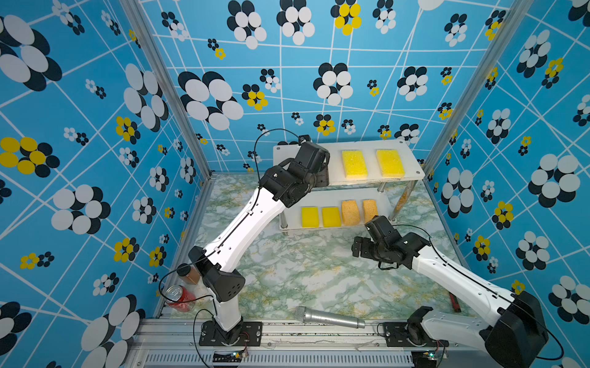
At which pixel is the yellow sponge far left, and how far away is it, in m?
(309, 215), 0.972 m
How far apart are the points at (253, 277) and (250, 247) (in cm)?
12.9
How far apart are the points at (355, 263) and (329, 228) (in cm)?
18.5
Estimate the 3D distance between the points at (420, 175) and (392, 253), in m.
0.31
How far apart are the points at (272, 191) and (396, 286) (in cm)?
67.2
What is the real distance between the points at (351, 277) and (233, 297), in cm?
51.4
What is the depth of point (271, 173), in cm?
48.7
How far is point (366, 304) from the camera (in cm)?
81.3
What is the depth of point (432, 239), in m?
0.97
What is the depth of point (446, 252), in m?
0.94
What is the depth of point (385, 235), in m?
0.62
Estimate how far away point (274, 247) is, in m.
0.96
